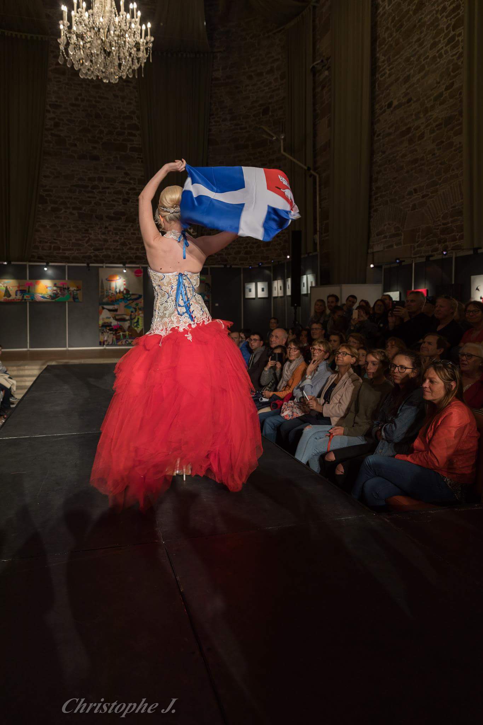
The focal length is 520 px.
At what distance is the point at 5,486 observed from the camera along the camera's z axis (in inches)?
105

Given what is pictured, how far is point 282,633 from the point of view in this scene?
149 cm

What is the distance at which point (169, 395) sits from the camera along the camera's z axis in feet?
7.66

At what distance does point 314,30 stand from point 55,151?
700 centimetres

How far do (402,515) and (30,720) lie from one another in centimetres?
160

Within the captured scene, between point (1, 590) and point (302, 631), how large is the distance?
97 cm

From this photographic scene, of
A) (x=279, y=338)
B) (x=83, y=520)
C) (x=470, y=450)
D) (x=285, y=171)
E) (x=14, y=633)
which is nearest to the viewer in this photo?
(x=14, y=633)

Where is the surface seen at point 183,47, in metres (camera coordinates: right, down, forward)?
(-1.49, -8.14, 13.54)

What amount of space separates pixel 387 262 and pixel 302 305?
10.7 feet

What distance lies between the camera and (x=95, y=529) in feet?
7.04

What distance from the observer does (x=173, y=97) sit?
45.1 feet

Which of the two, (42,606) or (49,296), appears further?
(49,296)

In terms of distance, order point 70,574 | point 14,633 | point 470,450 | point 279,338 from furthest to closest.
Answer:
point 279,338, point 470,450, point 70,574, point 14,633

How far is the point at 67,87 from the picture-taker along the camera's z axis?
1349 centimetres

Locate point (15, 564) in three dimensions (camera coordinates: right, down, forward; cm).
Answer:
(-80, 72, 186)

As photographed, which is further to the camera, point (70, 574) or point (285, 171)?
point (285, 171)

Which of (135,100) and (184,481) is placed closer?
(184,481)

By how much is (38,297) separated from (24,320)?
665 mm

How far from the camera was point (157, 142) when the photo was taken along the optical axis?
13812 mm

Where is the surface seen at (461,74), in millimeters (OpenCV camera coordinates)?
(3115, -4085, 7410)

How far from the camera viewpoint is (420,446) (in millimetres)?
2816

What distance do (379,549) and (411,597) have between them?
0.30m

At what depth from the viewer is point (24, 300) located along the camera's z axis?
1279 centimetres
